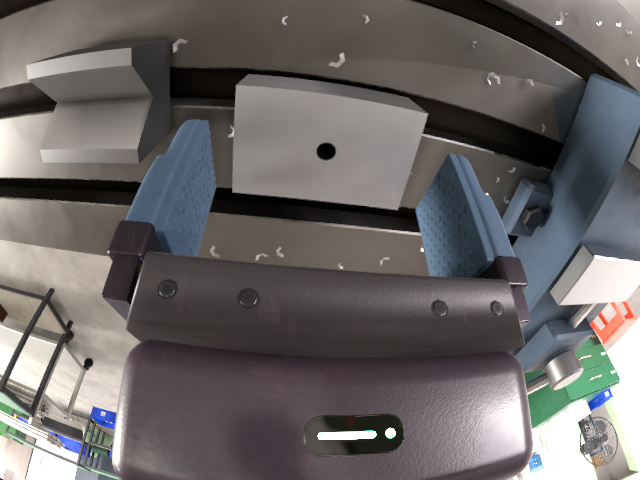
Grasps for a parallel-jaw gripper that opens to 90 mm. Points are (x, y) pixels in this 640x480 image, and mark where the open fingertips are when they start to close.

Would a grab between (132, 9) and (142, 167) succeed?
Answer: Yes

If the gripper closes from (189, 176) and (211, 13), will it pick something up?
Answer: No

